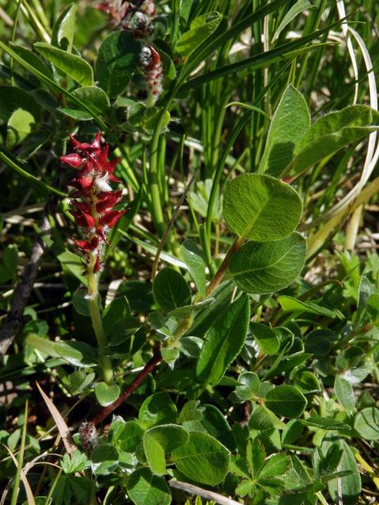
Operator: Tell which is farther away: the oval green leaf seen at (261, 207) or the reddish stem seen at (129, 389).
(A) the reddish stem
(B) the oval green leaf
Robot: (A) the reddish stem
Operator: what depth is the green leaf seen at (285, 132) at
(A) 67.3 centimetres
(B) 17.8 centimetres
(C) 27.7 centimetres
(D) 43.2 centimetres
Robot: (C) 27.7 centimetres
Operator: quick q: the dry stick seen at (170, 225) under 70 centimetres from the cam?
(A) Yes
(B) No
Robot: (A) Yes
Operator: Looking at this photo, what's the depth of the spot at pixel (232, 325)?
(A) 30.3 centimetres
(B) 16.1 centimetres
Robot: (A) 30.3 centimetres
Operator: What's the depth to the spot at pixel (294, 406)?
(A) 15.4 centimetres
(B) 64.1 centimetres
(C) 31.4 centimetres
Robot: (C) 31.4 centimetres
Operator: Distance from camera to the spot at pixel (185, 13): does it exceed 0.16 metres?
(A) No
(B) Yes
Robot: (B) Yes
